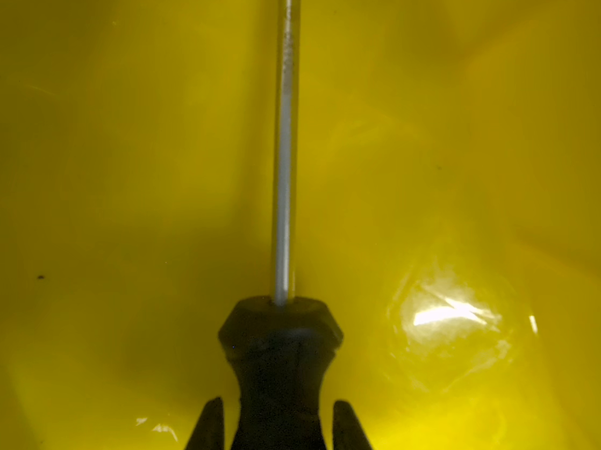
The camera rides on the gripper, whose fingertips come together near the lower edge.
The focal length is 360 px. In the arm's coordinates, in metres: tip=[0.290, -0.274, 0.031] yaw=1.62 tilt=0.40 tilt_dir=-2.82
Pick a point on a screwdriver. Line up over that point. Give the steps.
Screwdriver: pixel (287, 140)
Where the gripper would land: (289, 403)
Offset right in the image ≈ 0.001 m
Offset up in the image ≈ 0.071 m
Image right, in the arm's axes = (cos(yaw), sin(yaw)) = (cos(1.62), sin(1.62)) = (-0.049, 0.999)
Image up, in the arm's axes = (-sin(yaw), cos(yaw)) = (-0.999, -0.049)
Move = offset right · image right + offset up · image up = 0.001 · (-0.049, 0.999) + 0.071 · (-0.999, -0.049) = (-0.071, -0.002) m
Goal = tip + move = (0.290, -0.274) + (-0.071, -0.002) = (0.219, -0.276) m
Length of the move = √((-0.071)² + (-0.002)²) = 0.071 m
Lined up before moving (within 0.02 m)? 0.071 ≥ 0.02, so no
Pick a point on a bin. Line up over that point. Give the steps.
Bin: pixel (559, 140)
Where the gripper would land: (289, 403)
Offset right in the image ≈ 0.054 m
Offset up in the image ≈ 0.068 m
Image right, in the arm's axes = (cos(yaw), sin(yaw)) = (cos(1.62), sin(1.62)) = (-0.049, 0.999)
Image up, in the arm's axes = (-sin(yaw), cos(yaw)) = (-0.999, -0.049)
Move = offset right · image right + offset up · image up = 0.054 · (-0.049, 0.999) + 0.068 · (-0.999, -0.049) = (-0.071, 0.051) m
Goal = tip + move = (0.290, -0.274) + (-0.071, 0.051) = (0.219, -0.223) m
Length of the move = √((-0.071)² + 0.051²) = 0.087 m
Lined up before moving (within 0.02 m)? 0.087 ≥ 0.02, so no
